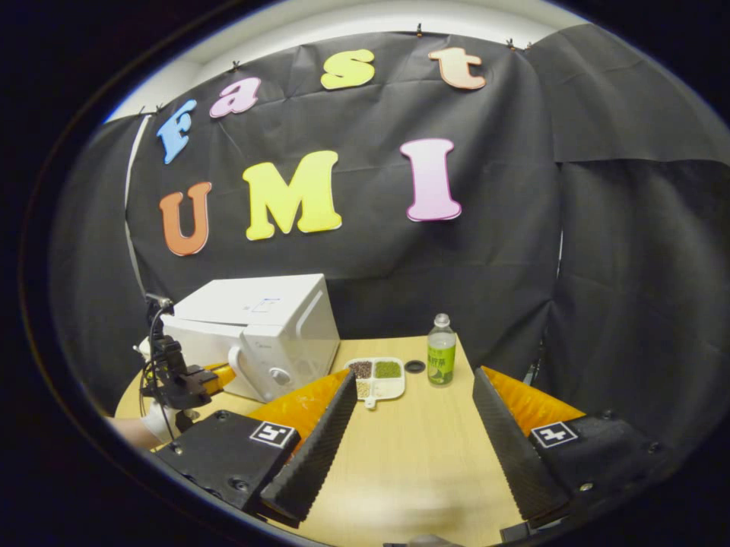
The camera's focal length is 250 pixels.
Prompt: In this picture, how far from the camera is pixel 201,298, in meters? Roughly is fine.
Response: 0.60 m

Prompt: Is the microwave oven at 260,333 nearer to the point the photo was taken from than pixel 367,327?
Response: yes

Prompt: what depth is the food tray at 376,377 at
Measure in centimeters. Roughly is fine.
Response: 58 cm

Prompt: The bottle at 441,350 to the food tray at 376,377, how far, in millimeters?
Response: 216 mm

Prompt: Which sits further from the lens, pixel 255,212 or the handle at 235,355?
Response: pixel 255,212

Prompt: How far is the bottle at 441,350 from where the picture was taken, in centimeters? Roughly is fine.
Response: 46 cm

